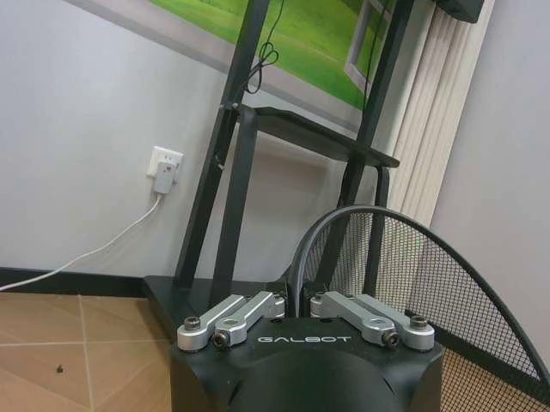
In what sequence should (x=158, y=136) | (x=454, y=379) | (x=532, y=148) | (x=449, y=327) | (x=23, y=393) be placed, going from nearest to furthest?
(x=23, y=393)
(x=158, y=136)
(x=454, y=379)
(x=532, y=148)
(x=449, y=327)

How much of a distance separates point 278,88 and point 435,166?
71.0 centimetres

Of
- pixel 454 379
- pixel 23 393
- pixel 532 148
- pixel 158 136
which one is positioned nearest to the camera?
pixel 23 393

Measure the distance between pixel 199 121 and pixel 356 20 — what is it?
2.191 ft

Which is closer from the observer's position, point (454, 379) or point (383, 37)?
point (454, 379)

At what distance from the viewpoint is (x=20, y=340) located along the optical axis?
2.094 feet

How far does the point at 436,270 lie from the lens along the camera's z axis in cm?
136.8

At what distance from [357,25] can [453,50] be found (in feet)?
1.27

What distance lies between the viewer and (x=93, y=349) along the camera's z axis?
2.215 ft

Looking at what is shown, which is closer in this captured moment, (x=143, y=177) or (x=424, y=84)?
(x=143, y=177)

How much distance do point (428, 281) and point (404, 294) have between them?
11.2cm

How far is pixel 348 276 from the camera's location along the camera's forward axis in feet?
4.04

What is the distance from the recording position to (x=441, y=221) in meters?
1.38

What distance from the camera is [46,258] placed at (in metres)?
0.82

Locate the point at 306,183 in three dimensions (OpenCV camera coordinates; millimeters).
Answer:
(108, -96, 1196)

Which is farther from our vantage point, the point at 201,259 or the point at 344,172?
the point at 344,172

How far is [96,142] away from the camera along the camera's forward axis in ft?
2.71

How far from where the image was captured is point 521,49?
1242mm

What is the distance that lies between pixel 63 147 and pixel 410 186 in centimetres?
112.5

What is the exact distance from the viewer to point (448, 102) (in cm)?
128.4

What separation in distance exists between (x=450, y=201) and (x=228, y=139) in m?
0.98

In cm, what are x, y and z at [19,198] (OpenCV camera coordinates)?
(-58.7, -2.7, 76.7)

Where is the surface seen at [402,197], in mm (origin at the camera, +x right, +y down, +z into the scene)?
(477, -47, 1268)
